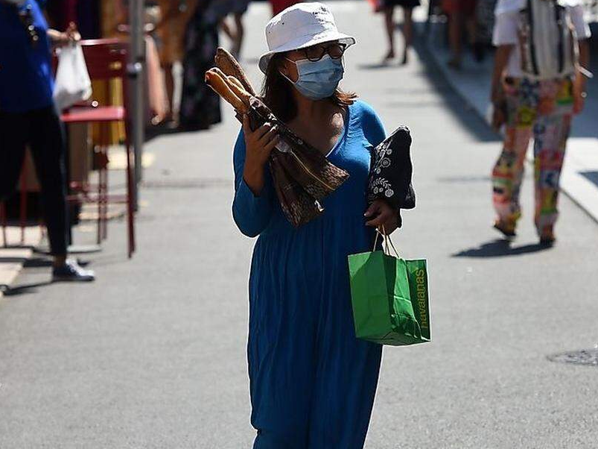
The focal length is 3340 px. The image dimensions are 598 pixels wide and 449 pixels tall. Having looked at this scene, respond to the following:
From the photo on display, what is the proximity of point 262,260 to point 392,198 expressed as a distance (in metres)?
0.47

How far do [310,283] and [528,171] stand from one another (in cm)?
1848

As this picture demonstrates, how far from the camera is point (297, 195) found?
8.93 meters

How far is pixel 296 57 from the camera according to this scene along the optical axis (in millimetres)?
9134

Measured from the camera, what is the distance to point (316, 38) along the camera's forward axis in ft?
29.6

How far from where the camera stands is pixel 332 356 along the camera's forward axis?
920cm

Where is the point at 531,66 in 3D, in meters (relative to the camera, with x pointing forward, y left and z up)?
(20.09, -1.40, 0.95)

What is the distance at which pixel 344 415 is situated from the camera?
9.18 metres

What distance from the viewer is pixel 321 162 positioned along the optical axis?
903 cm

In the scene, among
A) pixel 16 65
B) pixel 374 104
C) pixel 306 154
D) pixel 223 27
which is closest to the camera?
pixel 306 154

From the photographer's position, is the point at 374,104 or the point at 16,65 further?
the point at 374,104

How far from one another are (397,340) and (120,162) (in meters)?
21.1

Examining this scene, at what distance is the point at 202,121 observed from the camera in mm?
34590

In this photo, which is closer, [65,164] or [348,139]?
[348,139]

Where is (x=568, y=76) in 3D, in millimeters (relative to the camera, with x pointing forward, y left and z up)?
(20356, -1644, 902)

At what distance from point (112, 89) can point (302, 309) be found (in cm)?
1917

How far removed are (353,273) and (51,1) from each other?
53.2 feet

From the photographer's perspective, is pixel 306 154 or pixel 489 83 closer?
pixel 306 154

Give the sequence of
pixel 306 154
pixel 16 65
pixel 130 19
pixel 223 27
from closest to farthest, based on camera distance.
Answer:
1. pixel 306 154
2. pixel 16 65
3. pixel 130 19
4. pixel 223 27

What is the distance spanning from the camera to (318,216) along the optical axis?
906 cm

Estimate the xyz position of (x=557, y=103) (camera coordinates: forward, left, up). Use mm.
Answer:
(20574, -1593, 746)

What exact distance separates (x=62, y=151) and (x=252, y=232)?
980 centimetres

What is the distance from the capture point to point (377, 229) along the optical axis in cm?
918
